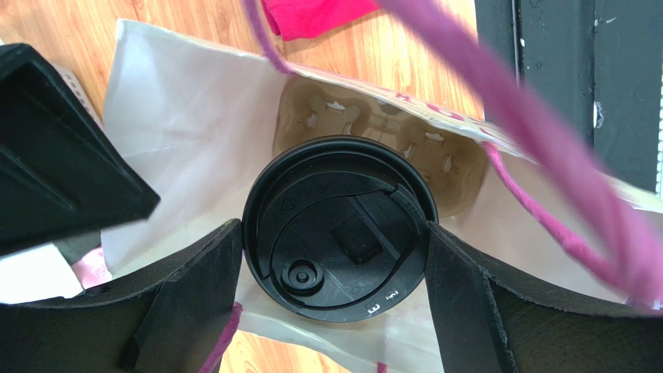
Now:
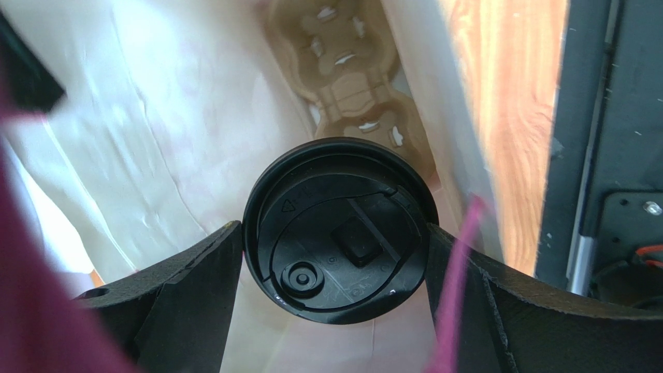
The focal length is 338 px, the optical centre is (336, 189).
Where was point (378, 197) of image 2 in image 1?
moved
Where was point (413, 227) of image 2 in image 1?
moved
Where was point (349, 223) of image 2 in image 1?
moved
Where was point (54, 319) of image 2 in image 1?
on the gripper
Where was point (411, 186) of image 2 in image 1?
moved
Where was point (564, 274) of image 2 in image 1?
hidden
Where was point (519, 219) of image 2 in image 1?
hidden
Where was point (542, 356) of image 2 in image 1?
on the gripper
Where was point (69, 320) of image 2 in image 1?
on the gripper
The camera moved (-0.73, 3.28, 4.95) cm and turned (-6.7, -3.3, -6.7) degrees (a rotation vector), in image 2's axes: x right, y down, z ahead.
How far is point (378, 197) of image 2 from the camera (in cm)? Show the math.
Same point in image 1: it moved, so can't triangulate
Depth by eye ≈ 13.0 cm
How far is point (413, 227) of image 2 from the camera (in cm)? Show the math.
Same point in image 1: it moved, so can't triangulate
Depth by eye ≈ 13.4 cm
